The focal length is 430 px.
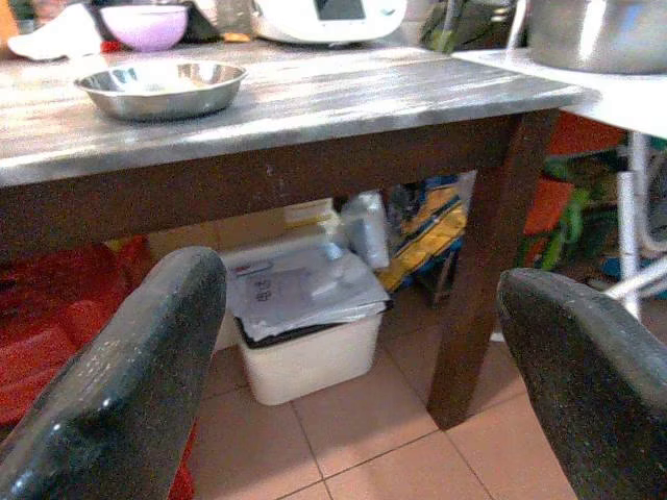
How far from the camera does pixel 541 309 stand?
0.273ft

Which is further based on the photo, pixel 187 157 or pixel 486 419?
pixel 486 419

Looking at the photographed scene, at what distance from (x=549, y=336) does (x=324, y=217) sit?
3.323 ft

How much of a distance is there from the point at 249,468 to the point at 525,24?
1.055 metres

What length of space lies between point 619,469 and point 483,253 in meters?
0.613

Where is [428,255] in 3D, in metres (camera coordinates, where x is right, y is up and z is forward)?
(0.206, -0.012, 0.968)

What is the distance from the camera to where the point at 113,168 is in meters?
0.339

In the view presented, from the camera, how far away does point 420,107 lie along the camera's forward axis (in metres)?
0.428

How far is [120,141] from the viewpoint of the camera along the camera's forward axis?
1.145ft

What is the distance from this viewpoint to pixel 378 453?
0.884 meters

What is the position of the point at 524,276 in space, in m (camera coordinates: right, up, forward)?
(0.041, -0.006, 0.092)

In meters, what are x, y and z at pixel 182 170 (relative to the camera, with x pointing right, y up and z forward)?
(-0.144, 0.073, 0.382)

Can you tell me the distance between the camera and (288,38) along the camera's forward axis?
743 mm

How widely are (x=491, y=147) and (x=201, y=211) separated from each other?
363 mm

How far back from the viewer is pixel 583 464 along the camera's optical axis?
0.071 meters

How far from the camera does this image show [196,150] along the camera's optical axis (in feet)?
1.162

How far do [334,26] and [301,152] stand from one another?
43.1cm

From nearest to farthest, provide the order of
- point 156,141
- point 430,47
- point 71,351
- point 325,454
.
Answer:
point 156,141 → point 71,351 → point 325,454 → point 430,47

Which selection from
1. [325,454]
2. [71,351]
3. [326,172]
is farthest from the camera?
[325,454]

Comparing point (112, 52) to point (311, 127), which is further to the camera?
point (112, 52)

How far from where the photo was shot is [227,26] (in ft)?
2.944

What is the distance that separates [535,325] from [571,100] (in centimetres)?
51.9

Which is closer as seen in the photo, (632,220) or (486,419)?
(632,220)
